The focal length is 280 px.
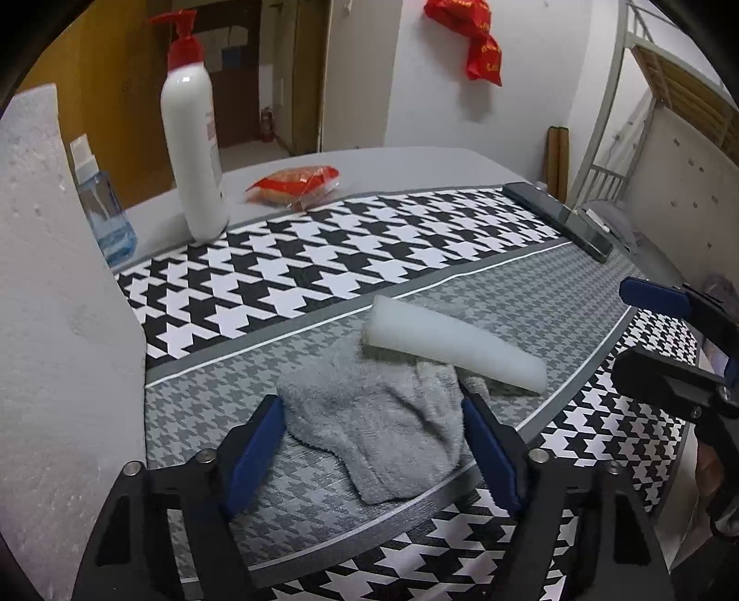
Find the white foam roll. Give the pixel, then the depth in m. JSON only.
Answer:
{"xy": [450, 349], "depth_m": 0.119}

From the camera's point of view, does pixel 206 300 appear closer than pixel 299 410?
No

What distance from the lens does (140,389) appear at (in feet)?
0.363

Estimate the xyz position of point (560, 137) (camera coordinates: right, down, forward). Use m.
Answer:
(1.419, -1.388, 1.441)

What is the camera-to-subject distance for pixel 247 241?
0.669 ft

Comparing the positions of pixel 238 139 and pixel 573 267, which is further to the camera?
pixel 238 139

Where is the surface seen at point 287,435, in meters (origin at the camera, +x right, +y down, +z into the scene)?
(-0.037, 0.051, 0.117)

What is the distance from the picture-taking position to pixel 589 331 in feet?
0.578

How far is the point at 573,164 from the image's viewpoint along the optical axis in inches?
61.03

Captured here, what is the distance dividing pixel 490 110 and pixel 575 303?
156.8cm

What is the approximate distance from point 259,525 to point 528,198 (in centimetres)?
40.5

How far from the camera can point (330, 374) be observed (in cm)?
11.5

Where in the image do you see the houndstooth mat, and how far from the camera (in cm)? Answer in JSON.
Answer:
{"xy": [323, 259], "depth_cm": 19.6}

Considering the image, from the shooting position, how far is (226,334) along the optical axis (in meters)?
0.147

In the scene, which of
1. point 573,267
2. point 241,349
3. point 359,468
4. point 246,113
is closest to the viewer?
point 359,468

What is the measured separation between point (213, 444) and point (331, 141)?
1.915 metres

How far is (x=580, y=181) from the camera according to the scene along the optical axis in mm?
908

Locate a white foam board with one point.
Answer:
(55, 323)

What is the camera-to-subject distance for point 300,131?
2142 mm

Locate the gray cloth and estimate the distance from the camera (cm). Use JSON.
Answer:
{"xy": [383, 430], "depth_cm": 10.8}

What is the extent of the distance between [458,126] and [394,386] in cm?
154.1
